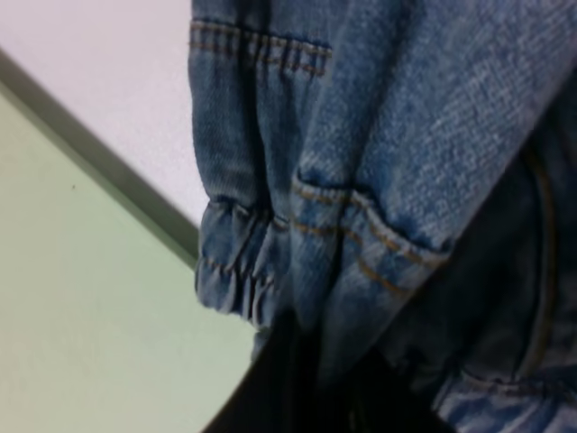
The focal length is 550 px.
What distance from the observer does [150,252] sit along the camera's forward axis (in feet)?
0.76

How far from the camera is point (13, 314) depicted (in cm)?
26.6

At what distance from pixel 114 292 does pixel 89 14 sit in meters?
0.12

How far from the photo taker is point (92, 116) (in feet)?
0.76

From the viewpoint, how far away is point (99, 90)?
0.744 ft

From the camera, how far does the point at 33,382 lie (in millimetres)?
271

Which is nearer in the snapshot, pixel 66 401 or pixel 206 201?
pixel 206 201

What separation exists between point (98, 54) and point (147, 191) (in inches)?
2.28

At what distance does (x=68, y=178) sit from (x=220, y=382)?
109 mm

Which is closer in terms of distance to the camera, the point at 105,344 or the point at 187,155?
the point at 187,155

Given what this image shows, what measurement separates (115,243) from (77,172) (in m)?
0.03

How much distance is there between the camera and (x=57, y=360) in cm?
26.3

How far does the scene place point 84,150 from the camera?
0.23m

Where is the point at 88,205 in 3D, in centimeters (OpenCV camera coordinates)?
(-8.6, -0.4, 23.7)

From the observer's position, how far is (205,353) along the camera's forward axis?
23.4 centimetres

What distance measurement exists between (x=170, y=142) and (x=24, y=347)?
132mm

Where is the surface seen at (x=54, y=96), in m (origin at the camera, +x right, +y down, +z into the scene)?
(-0.099, -0.049, 0.234)

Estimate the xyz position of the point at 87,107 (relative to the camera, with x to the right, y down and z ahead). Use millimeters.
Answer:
(-83, -44, 230)

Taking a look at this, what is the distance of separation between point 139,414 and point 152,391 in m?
0.01

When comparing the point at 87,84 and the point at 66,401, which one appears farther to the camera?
the point at 66,401

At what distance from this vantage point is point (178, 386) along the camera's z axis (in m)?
0.24
